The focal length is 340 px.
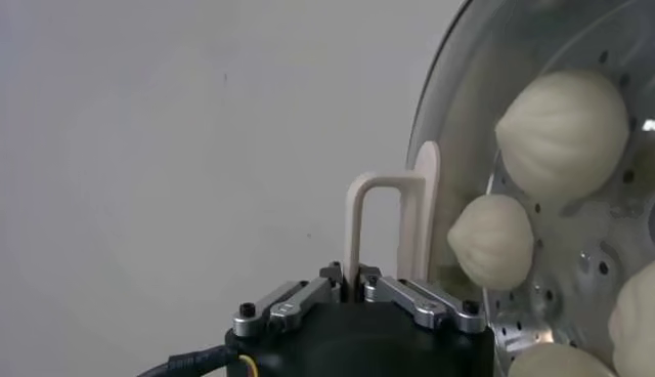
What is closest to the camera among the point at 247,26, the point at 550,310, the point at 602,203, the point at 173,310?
the point at 602,203

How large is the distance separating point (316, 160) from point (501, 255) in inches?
12.31

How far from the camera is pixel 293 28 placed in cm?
47.7

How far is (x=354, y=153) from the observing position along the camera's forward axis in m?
0.51

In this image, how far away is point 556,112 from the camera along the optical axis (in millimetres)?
187

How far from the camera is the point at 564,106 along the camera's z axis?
0.18m

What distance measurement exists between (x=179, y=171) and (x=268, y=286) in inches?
8.87

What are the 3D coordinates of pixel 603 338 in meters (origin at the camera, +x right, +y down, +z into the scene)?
(0.153, 0.082, 0.187)

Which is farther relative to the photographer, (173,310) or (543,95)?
(173,310)

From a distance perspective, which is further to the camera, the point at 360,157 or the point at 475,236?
the point at 360,157

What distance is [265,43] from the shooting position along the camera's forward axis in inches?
18.94

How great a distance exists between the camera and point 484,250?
256 millimetres

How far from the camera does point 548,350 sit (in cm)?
19.7

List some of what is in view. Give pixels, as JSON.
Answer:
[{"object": "glass lid", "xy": [450, 155]}]

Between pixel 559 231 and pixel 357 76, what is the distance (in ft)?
1.13

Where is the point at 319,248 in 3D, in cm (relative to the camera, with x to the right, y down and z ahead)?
(-1.7, 8.9, 52.9)

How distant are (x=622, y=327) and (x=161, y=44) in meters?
0.57

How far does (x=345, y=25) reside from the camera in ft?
1.56
